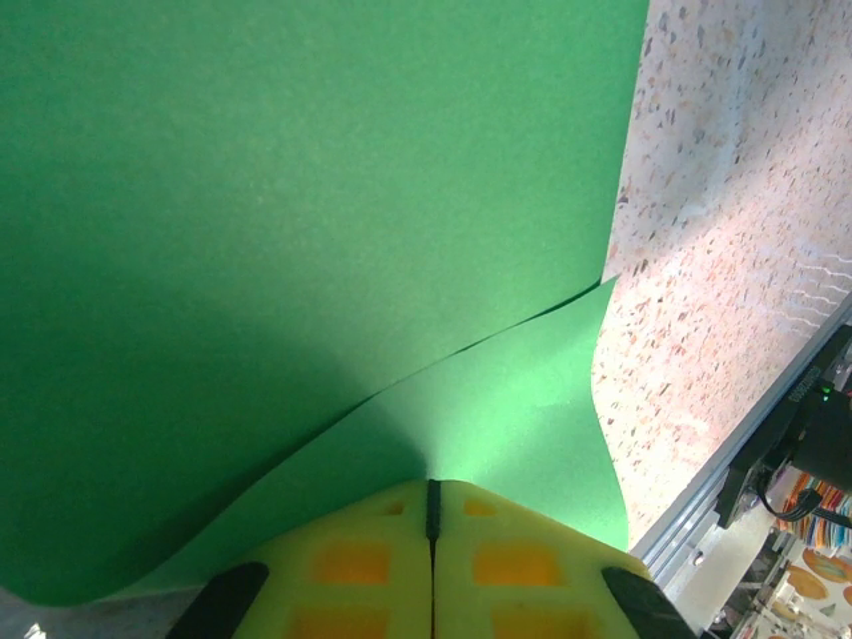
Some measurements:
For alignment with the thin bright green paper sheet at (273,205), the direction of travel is left.
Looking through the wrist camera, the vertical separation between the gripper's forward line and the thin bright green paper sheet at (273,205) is 59 mm up.
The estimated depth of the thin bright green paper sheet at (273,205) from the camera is 53 mm.
